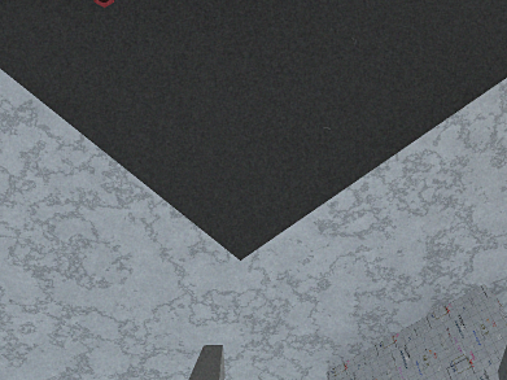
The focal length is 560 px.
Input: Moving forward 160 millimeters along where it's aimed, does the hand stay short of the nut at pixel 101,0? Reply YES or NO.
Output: YES
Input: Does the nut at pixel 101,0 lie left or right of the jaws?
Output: left
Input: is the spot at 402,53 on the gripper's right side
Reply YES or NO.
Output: YES
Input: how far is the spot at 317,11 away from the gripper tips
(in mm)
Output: 293
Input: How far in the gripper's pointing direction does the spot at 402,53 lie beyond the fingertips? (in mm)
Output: 298
